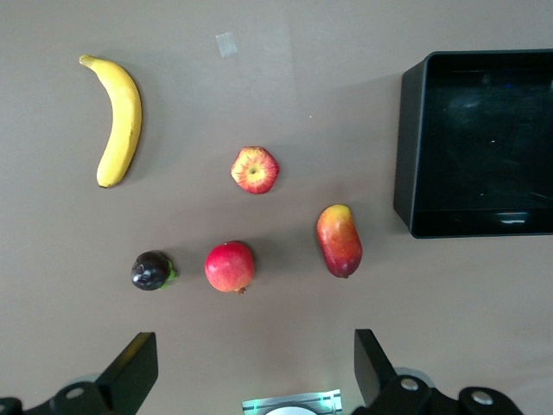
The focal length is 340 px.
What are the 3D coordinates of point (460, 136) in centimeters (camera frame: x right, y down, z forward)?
(28.6, -11.9, 52.6)

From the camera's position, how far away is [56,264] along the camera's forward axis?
57.9cm

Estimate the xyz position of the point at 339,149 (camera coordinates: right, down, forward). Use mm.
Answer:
(95, -98, 530)

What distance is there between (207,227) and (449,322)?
1.570 feet

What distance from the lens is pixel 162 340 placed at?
624mm

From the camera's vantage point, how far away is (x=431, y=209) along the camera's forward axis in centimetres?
55.9

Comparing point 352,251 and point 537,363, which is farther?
point 537,363

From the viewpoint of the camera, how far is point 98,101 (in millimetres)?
504

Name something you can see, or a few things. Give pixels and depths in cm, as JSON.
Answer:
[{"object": "box", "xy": [406, 139], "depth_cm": 48.1}, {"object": "apple", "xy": [256, 169], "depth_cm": 47.5}, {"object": "banana", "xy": [119, 119], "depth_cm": 48.2}]

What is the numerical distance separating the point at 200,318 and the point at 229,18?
0.497 meters

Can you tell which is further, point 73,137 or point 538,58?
point 73,137

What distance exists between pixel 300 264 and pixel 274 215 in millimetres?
100

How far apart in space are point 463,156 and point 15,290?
2.631ft

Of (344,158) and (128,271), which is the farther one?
(128,271)

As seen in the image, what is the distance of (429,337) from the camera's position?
631mm

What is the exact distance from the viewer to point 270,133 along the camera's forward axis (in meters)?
0.521

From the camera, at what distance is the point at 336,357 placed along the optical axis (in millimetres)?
640

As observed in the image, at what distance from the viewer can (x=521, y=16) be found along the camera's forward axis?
48.3 cm
